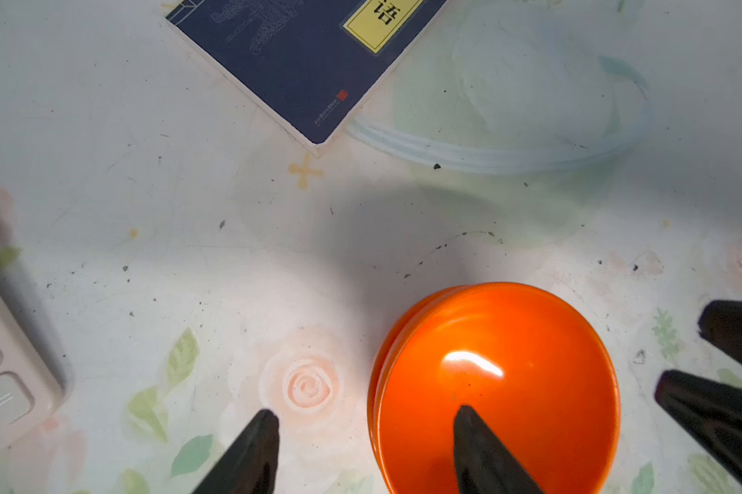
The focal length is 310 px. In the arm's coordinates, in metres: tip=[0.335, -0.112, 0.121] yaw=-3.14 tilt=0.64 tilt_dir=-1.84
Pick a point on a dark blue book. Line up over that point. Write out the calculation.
Dark blue book: at (305, 17)
Going straight down, the gripper lands at: (333, 339)
Gap right in the image ≈ -0.023 m
Gap up in the image ≈ 0.202 m
Image right, in the arm's axes = (cos(yaw), sin(yaw)) = (cos(-3.14), sin(-3.14)) = (-1.000, -0.002)
Image up, in the arm's axes = (-sin(yaw), cos(yaw)) = (0.002, -1.000)
Move = gap right × image right + gap up × image up = -0.023 × (-1.000, -0.002) + 0.202 × (0.002, -1.000) = (0.023, -0.202) m
New position = tip + move = (0.335, -0.112) + (0.023, -0.202) = (0.358, -0.314) m
Length of the move = √(0.023² + (-0.202)²) = 0.203 m
Lined up before the move (within 0.02 m)? 0.203 ≥ 0.02, so no
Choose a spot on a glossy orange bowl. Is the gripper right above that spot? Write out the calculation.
Glossy orange bowl: at (493, 348)
Going straight down, the gripper lands at: (333, 339)
Gap right in the image ≈ 0.085 m
Gap up in the image ≈ 0.000 m
Image right, in the arm's axes = (cos(yaw), sin(yaw)) = (cos(-3.14), sin(-3.14)) = (-1.000, -0.002)
Image up, in the arm's axes = (-sin(yaw), cos(yaw)) = (0.002, -1.000)
Move = gap right × image right + gap up × image up = 0.085 × (-1.000, -0.002) + 0.000 × (0.002, -1.000) = (-0.085, 0.000) m
New position = tip + move = (0.335, -0.112) + (-0.085, 0.000) = (0.250, -0.112) m
Length of the move = √((-0.085)² + 0.000²) = 0.085 m
Lined up (within 0.02 m)? 0.085 ≥ 0.02, so no
